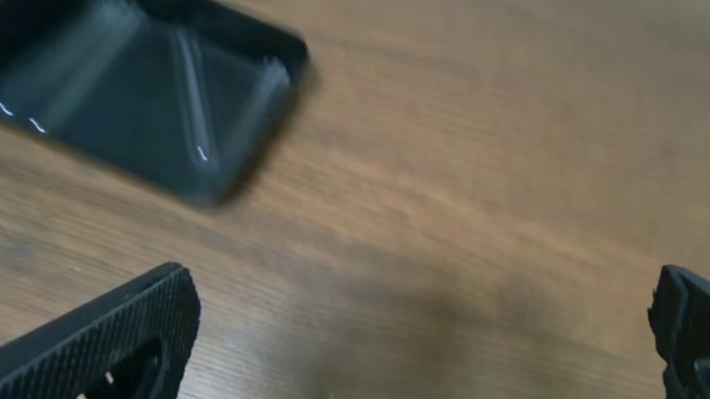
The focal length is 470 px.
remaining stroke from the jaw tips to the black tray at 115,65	23 centimeters
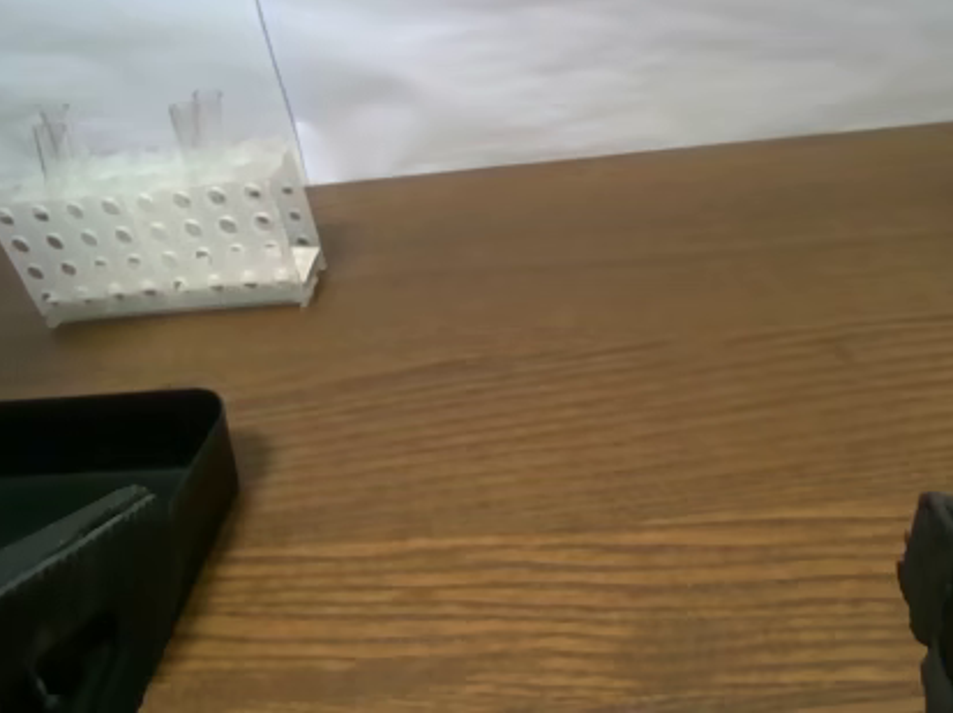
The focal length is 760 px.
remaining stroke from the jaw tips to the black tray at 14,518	18 centimeters
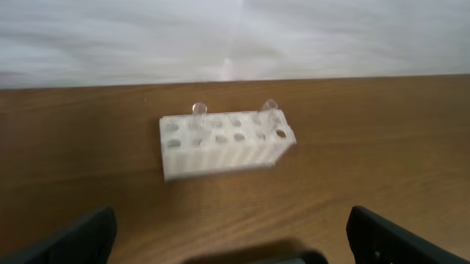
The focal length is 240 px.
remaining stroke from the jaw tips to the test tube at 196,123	22 centimeters
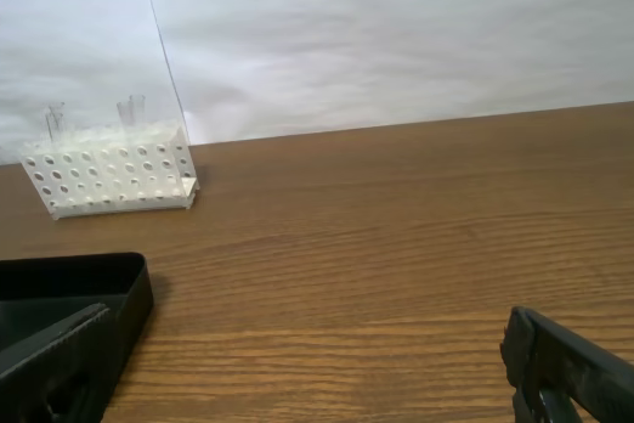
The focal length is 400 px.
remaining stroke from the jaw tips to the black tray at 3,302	20 centimeters
